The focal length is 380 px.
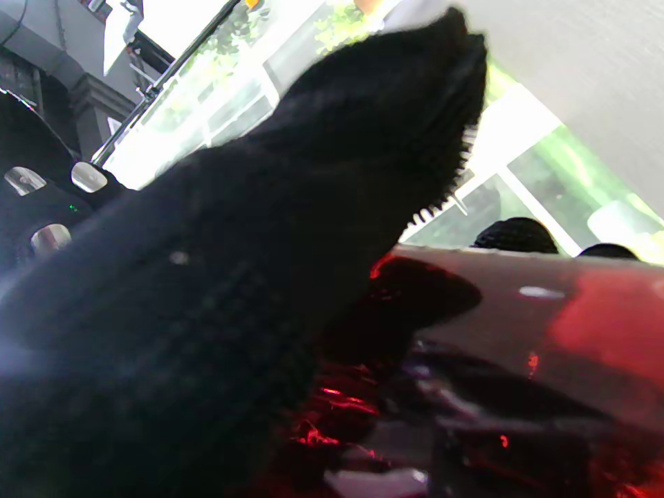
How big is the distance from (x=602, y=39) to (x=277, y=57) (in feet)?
2.165

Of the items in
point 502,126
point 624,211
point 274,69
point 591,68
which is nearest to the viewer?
point 591,68

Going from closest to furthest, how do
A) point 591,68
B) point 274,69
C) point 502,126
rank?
point 591,68
point 502,126
point 274,69

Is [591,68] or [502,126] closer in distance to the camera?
[591,68]

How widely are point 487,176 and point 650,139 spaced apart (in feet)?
0.640

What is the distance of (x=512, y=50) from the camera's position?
18.64 inches

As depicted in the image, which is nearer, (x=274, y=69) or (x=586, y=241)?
(x=586, y=241)

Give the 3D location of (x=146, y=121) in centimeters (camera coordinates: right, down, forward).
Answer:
(-52.3, -35.8, 106.5)

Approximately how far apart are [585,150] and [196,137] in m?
0.796

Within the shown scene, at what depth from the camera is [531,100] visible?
1.673 ft

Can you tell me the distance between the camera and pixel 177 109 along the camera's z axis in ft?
3.267

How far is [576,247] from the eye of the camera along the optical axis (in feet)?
1.473

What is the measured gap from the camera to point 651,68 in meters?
0.288

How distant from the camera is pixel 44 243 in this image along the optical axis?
0.431 feet

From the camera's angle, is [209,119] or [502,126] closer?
[502,126]

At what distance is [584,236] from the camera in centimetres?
44.8

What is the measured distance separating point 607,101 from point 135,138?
1.105 metres

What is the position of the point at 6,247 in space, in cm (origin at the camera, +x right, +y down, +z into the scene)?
(-11.5, -0.1, 13.0)

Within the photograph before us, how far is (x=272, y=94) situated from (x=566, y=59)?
0.573m

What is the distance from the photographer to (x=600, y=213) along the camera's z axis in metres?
0.446

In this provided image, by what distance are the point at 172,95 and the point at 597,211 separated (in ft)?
3.308

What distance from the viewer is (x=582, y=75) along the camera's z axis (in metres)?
0.376

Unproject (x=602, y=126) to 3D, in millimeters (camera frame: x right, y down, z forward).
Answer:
(279, -125, 397)
